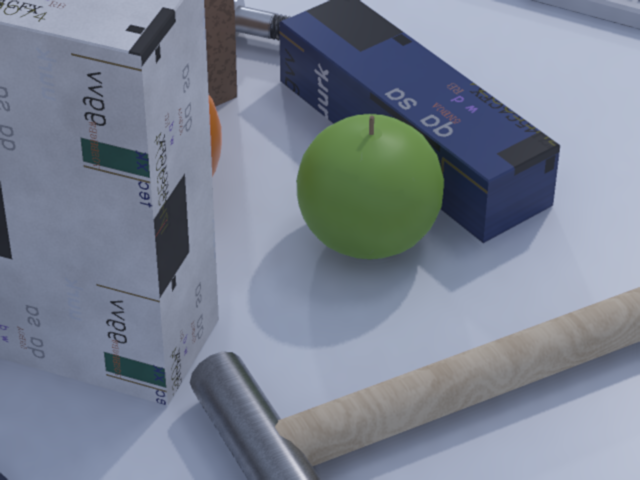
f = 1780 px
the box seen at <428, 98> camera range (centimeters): 93.6
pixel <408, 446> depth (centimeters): 81.2
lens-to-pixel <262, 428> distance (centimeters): 78.4
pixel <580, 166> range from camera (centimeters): 96.2
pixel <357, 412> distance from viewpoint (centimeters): 79.4
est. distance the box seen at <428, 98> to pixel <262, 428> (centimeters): 23.4
